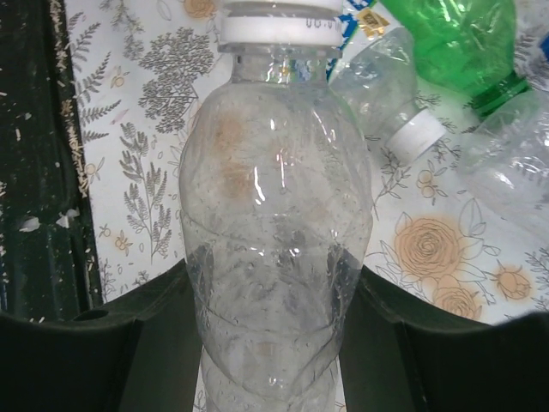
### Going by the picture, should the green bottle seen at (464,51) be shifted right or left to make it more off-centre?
Right

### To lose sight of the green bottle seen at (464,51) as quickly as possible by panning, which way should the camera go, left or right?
Left

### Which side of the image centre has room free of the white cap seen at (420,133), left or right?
Left

